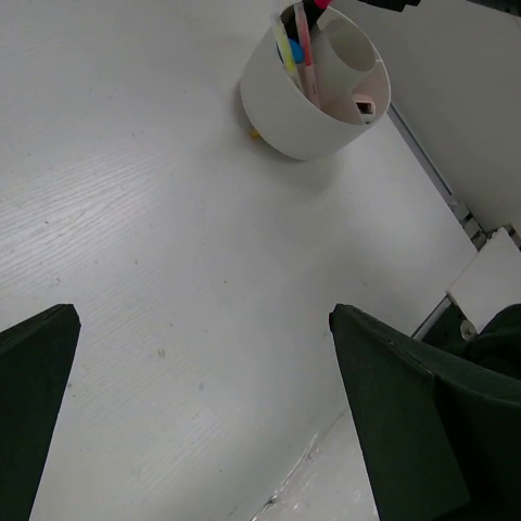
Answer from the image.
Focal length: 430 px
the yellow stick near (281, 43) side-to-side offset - Right: 6.4 cm
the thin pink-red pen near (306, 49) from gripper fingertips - 34.4 cm
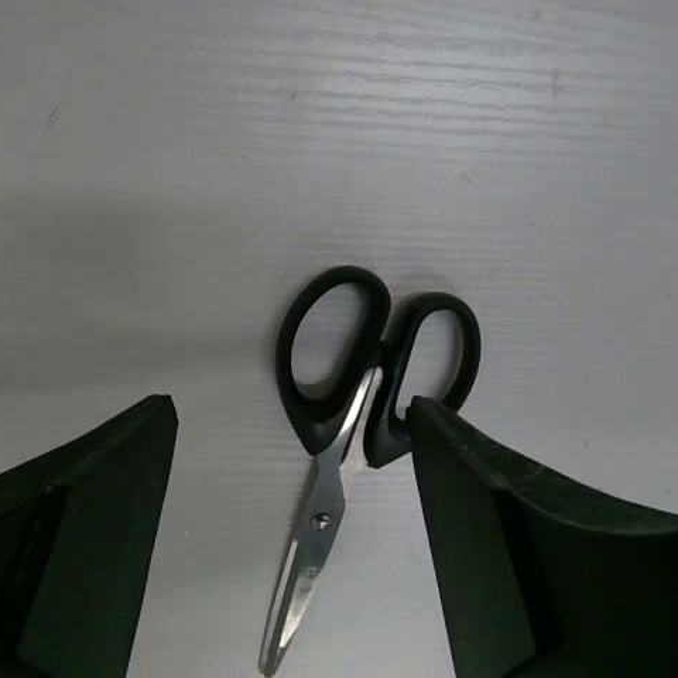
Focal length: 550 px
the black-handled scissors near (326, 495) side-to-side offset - Right: 1.0 cm
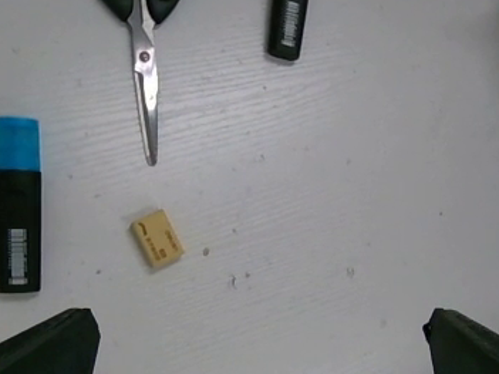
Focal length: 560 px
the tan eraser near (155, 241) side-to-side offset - Left: 7.5 cm
